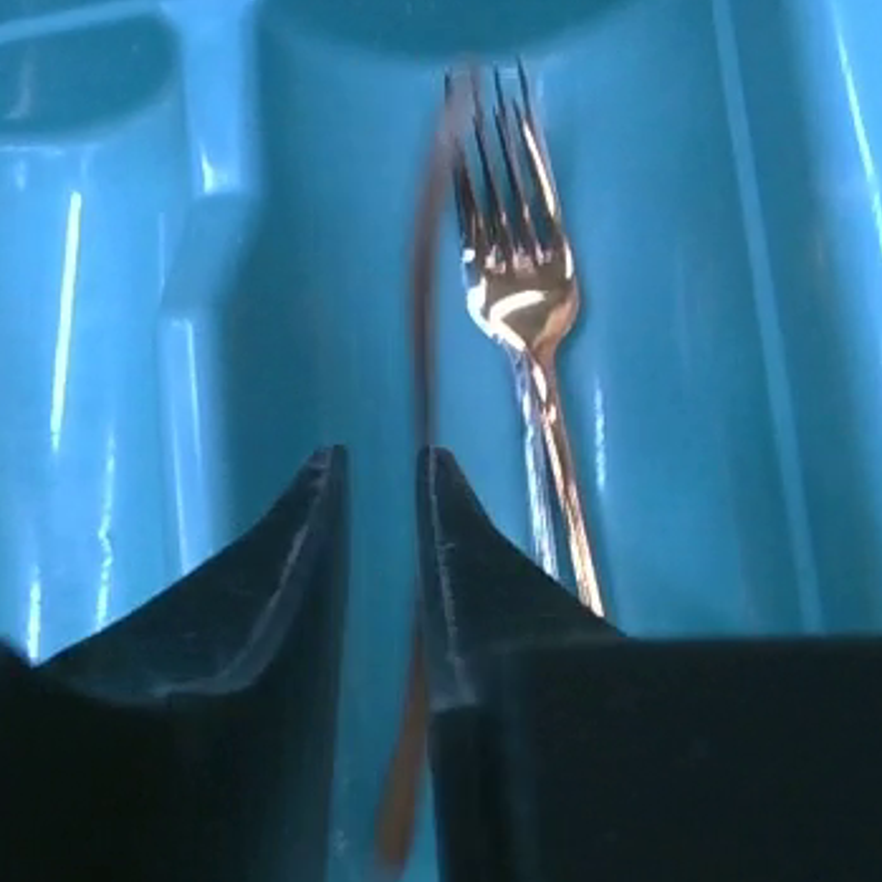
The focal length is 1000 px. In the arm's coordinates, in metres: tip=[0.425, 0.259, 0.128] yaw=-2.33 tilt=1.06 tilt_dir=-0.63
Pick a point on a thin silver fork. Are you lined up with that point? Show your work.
Thin silver fork: pixel (524, 296)
Going straight down, the gripper lands at: (484, 488)
Offset right in the image: about 0.013 m
Offset up in the image: about 0.046 m
Image right, in the arm's axes = (cos(yaw), sin(yaw)) = (cos(-2.33), sin(-2.33)) = (-0.688, -0.725)
Image up, in the arm's axes = (-sin(yaw), cos(yaw)) = (0.725, -0.688)
Move = offset right * image right + offset up * image up = 0.013 * (-0.688, -0.725) + 0.046 * (0.725, -0.688) = (0.024, -0.041) m
Target = tip + move = (0.425, 0.259) + (0.024, -0.041) = (0.449, 0.218) m
Distance to move = sqrt(0.024^2 + (-0.041)^2) = 0.048 m
Lined up (within 0.02 m)? 0.048 >= 0.02, so no
